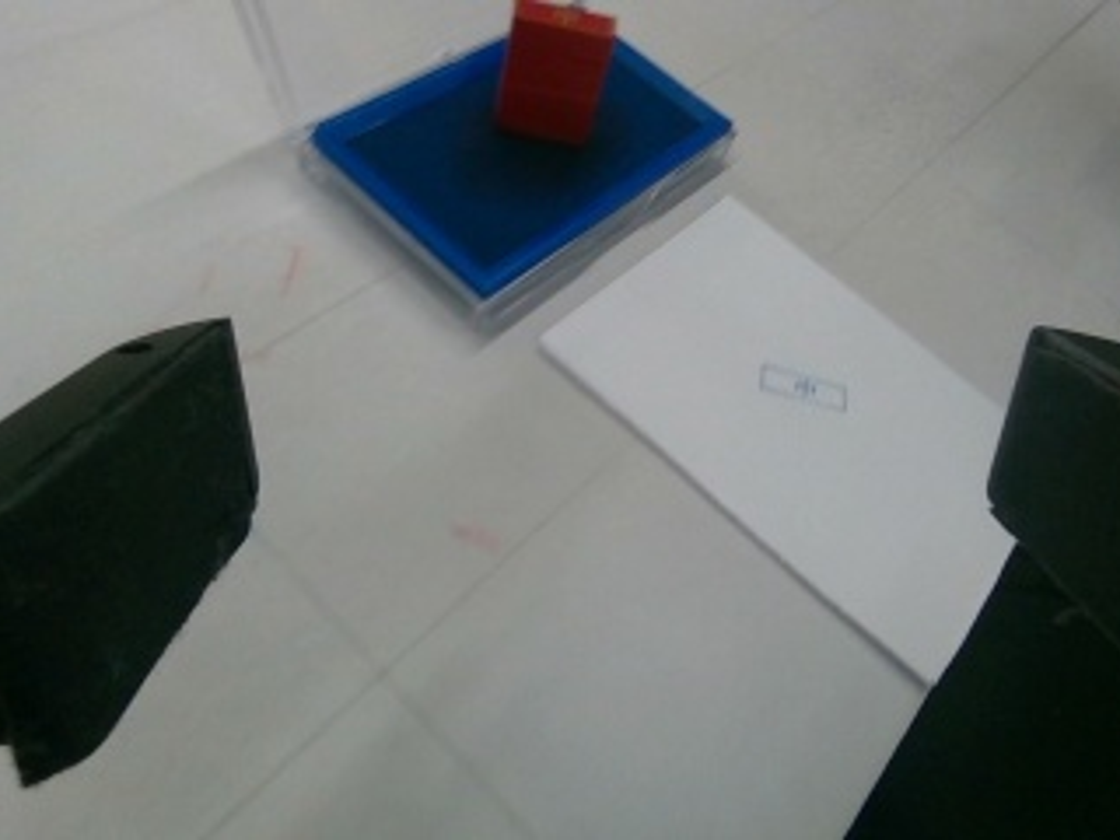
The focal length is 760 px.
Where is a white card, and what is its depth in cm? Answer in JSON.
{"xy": [782, 418], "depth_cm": 24.1}
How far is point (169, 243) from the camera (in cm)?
22.8
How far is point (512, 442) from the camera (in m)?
0.218
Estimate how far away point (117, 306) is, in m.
0.214
